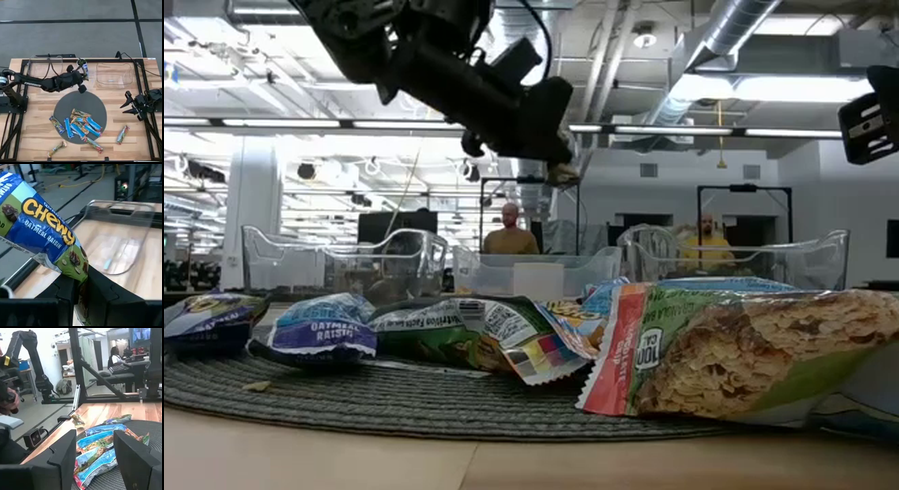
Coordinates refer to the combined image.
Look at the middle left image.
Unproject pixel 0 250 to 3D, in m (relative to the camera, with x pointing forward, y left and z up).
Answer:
(1.939, 1.128, -0.079)

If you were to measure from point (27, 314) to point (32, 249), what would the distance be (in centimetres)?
4.2

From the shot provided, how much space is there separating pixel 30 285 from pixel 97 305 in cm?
31.0

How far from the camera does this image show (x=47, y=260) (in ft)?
0.252

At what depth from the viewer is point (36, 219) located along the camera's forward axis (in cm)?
7.0

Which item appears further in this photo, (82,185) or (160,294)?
(82,185)

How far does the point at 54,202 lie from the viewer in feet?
9.823

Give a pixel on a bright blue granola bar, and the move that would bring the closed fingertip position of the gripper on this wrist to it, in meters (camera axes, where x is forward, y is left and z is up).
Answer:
(34, 222), offset (-0.041, 0.022, 0.031)

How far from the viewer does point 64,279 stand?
7.8 centimetres

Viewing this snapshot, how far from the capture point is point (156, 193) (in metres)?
2.274

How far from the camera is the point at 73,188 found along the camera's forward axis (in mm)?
3605

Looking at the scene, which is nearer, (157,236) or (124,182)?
(157,236)

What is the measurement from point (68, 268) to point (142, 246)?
379 mm

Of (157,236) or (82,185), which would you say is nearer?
(157,236)

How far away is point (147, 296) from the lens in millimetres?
295

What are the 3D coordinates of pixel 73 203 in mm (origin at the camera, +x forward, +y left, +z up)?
(2798, 158, 788)

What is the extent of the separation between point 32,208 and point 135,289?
296mm

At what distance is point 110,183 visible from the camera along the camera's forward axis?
11.531 ft
